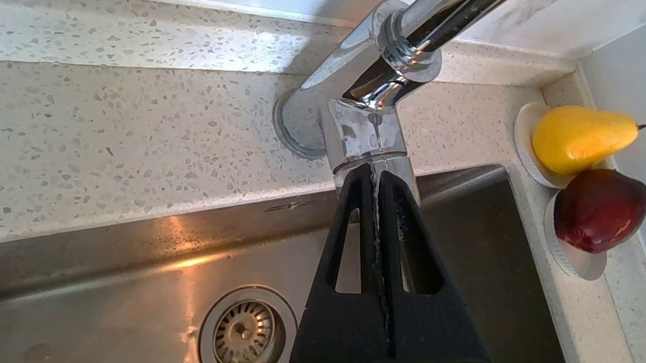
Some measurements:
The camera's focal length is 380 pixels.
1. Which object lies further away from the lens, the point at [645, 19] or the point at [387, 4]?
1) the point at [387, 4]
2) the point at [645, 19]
2
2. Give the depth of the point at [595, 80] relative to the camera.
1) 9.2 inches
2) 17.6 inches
2
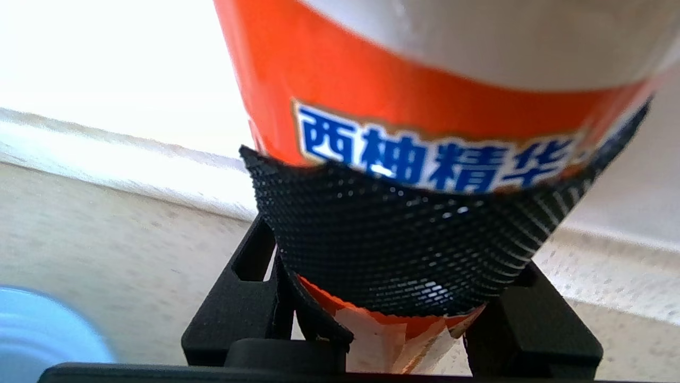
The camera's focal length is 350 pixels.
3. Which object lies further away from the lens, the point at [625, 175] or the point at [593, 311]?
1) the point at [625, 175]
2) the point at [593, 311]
2
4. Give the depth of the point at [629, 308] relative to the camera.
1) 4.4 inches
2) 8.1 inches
2
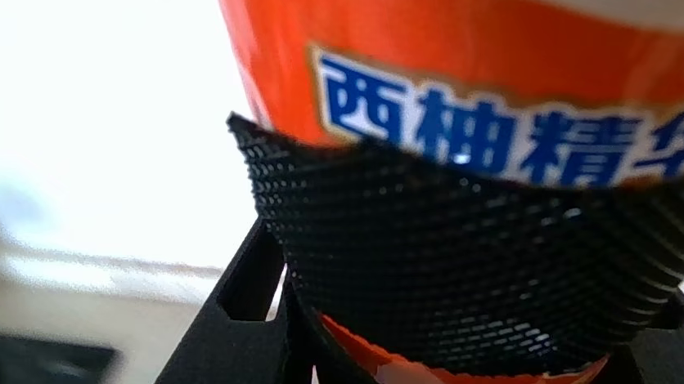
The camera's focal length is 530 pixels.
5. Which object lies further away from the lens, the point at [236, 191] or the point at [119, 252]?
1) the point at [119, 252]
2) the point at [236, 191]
1
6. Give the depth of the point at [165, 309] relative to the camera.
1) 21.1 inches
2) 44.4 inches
1
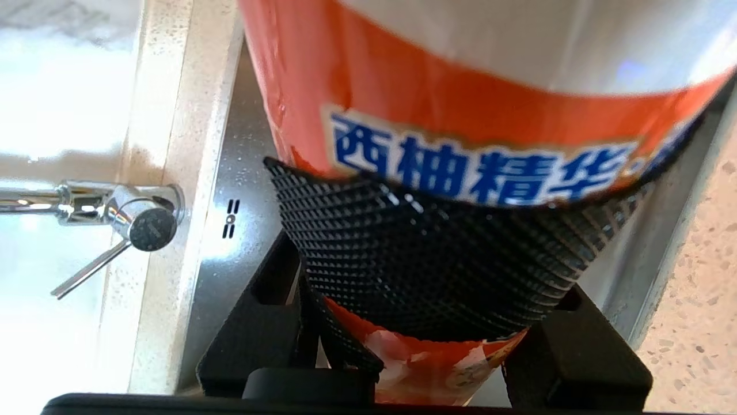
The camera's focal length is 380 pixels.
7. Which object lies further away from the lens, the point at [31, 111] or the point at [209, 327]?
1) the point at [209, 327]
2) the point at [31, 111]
1
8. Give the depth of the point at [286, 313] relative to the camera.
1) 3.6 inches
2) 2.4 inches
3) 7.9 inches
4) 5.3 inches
1
